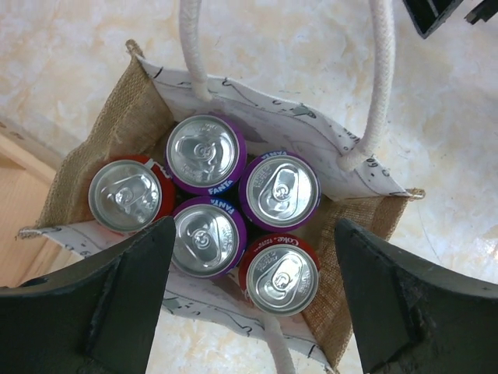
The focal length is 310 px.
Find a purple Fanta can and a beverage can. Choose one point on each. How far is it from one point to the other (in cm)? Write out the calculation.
Purple Fanta can: pixel (206, 151), depth ≈ 22.6 cm
Beverage can: pixel (278, 188), depth ≈ 22.7 cm
Offset across the image ≈ 6.1 cm
Depth offset = 22.7 - 22.6 = 0.1 cm
Total distance = √(offset across the image² + depth offset²) = √(6.1² + 0.1²) = 6.1 cm
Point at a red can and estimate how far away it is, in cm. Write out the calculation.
Position in the image: (132, 194)
Opposite edges: (91, 212), (167, 173)
Apparent size = √((167 - 91)² + (212 - 173)²) = 85 px
Actual size ≈ 6.1 cm
Distance from the camera = focal length · actual size / apparent size = 310 · 6.1 / 85 = 22.2 cm
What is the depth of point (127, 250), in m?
0.10
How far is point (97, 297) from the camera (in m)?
0.08
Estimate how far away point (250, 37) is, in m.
0.34
